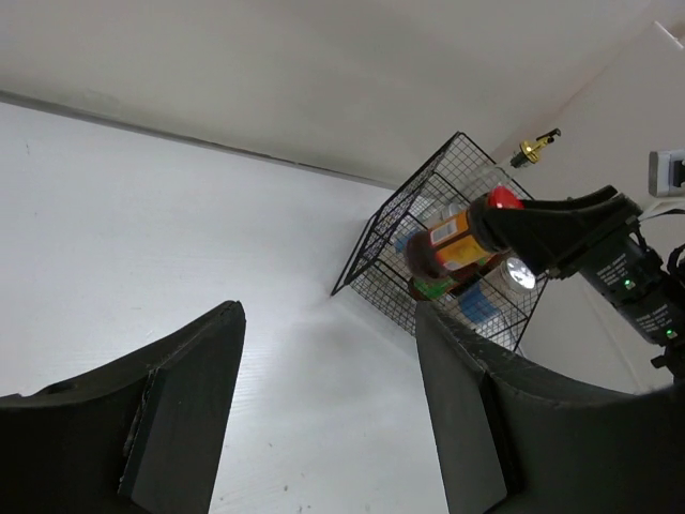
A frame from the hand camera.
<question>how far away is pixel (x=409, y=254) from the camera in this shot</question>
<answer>approximately 50.7 centimetres</answer>
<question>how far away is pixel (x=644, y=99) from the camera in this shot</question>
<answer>approximately 75.3 centimetres</answer>
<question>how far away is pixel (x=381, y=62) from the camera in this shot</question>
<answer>approximately 64.9 centimetres</answer>
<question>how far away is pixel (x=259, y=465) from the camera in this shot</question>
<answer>approximately 44.1 centimetres</answer>
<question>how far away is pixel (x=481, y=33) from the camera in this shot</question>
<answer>approximately 65.9 centimetres</answer>
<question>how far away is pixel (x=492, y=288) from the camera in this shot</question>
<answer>approximately 62.4 centimetres</answer>
